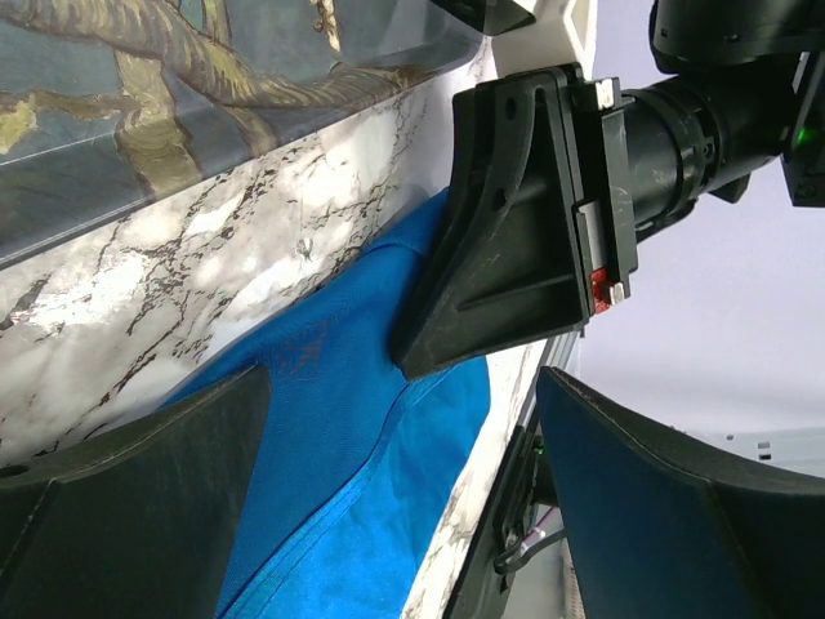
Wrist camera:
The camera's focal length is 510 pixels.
Along the viewing direction, how far away is the blue cloth seen at (365, 450)? In centimeters, please. A rough figure will do. Use a full sentence.
Answer:
The z-distance from the camera to the blue cloth seen at (365, 450) is 20 cm.
am i left of the blue cloth seen at (365, 450)
Answer:
Nope.
